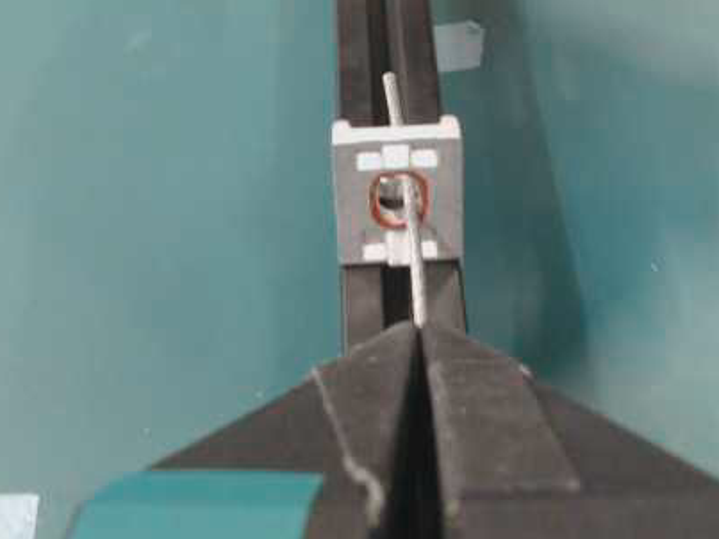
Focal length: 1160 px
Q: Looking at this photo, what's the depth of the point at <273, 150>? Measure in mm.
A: 257
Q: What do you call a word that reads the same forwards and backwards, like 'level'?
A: A word that reads the same in both directions is called a palindrome.
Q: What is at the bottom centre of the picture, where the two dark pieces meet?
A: Those are the dark tips of your gripper's fingers, closed around a thin metal rod.
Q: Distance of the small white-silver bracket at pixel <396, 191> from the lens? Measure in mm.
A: 178
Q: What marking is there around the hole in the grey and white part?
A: A reddish ring
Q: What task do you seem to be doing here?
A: Inserting or removing a metal pin
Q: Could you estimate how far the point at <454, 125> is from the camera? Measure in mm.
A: 170
